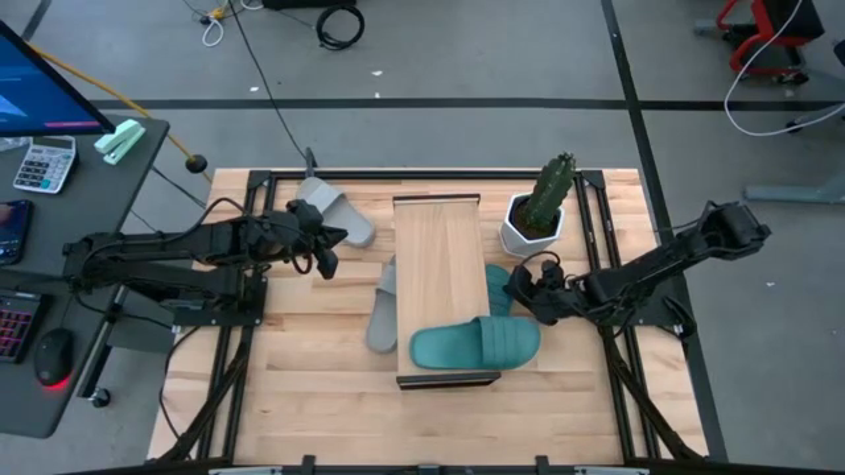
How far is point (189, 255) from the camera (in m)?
0.728
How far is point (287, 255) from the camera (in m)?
0.795
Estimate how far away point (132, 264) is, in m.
0.790
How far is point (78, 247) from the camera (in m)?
0.732
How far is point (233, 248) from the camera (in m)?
0.727
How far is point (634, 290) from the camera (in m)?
0.878
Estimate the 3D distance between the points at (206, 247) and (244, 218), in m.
0.079
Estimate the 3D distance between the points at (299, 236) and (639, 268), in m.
0.633
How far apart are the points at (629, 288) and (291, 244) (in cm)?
64.9
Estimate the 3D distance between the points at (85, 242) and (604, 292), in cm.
95.4
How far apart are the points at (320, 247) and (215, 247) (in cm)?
18.6
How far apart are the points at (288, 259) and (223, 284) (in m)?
0.192
